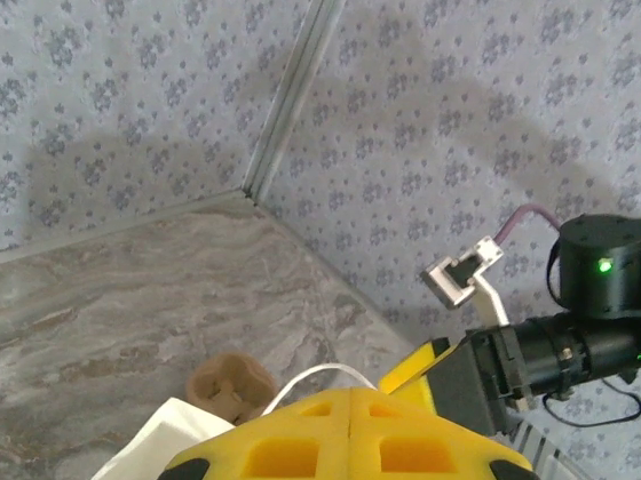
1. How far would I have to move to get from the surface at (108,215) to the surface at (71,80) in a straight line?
10.2 inches
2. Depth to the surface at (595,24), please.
23.1 inches
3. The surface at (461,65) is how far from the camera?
27.8 inches
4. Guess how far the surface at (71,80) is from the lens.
22.7 inches
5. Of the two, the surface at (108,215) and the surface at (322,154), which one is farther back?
the surface at (322,154)
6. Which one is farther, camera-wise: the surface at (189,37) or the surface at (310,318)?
the surface at (310,318)
